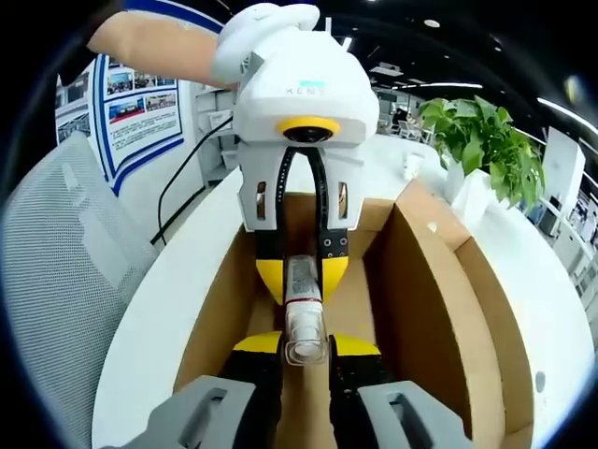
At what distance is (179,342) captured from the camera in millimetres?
160

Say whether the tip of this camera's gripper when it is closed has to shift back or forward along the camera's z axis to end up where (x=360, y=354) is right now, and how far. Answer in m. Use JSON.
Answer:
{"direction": "back", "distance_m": 0.047}

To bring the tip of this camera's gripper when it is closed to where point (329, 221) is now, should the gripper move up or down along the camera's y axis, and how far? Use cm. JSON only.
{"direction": "up", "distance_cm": 7.0}

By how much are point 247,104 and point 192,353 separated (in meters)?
0.127

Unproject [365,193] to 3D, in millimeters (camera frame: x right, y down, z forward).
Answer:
(133, -110, 425)

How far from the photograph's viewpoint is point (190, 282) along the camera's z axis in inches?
8.86

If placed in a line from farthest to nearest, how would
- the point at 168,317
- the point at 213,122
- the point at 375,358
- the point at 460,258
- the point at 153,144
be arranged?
the point at 213,122
the point at 153,144
the point at 460,258
the point at 168,317
the point at 375,358

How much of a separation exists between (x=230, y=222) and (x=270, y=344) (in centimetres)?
28.1

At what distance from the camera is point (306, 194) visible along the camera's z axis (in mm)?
215

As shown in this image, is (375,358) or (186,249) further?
(186,249)

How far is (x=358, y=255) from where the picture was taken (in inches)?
10.16

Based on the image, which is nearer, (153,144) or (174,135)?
(153,144)

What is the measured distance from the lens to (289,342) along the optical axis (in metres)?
0.115

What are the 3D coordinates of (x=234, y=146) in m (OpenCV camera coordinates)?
(-0.982, -1.303, 2.347)

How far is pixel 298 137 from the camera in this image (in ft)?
0.272

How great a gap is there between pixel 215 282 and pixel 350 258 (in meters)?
0.184

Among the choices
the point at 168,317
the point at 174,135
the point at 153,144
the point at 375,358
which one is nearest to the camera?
the point at 375,358

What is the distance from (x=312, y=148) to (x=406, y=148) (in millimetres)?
1135

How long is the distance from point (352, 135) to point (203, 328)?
0.136m

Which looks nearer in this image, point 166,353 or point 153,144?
point 166,353

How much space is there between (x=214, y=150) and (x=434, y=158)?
96.87 inches

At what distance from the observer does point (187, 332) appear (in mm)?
171

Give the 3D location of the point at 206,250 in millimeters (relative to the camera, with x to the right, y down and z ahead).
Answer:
(-154, 13, 275)

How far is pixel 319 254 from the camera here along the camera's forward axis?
15.5 cm

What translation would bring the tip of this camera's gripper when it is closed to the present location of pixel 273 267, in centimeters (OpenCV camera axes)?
(-3.7, -3.6, 2.2)

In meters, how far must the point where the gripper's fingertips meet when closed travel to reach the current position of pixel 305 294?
0.030

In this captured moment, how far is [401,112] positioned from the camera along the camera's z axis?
13.911 ft
